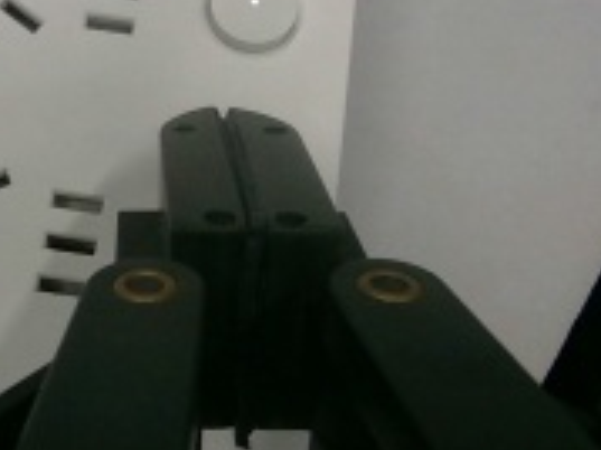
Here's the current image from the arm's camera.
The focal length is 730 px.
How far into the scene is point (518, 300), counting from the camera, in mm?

It's about 150 mm away.

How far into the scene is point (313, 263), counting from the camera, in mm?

It's about 83 mm away.

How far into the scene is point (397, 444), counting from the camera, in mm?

It's about 63 mm away.

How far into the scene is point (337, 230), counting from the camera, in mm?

It's about 83 mm away.

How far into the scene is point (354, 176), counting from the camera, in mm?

It's about 149 mm away.

